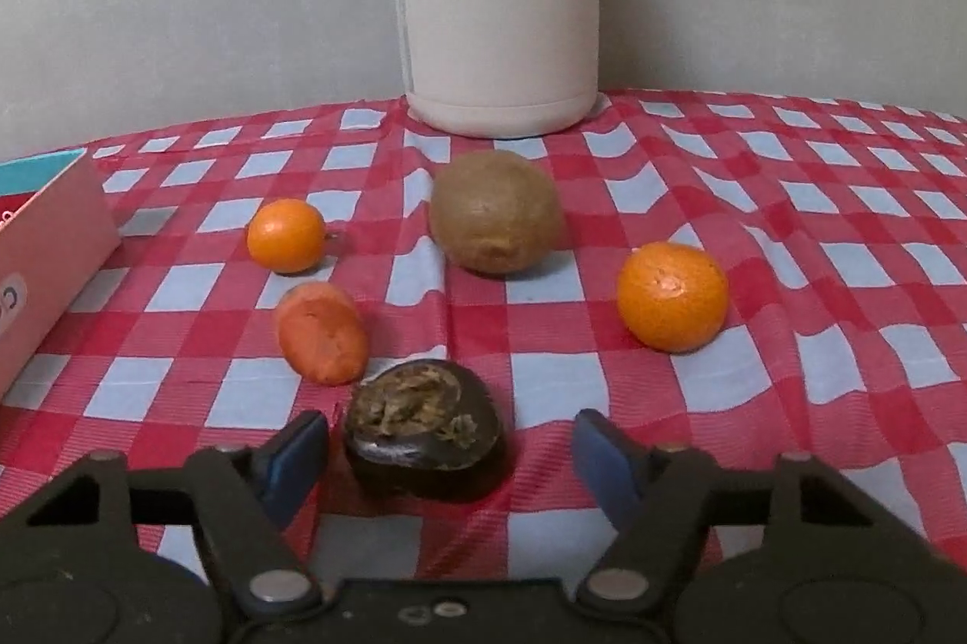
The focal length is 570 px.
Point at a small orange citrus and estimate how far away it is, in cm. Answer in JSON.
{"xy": [287, 236], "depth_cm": 22.2}
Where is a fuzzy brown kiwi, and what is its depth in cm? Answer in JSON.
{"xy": [497, 213], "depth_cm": 20.4}
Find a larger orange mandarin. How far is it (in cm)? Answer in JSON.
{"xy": [674, 296], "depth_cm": 16.7}
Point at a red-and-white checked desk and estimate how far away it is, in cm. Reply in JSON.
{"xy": [851, 303], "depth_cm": 18.9}
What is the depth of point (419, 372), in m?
0.151
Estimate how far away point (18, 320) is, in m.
0.191
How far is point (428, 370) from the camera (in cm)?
15.1
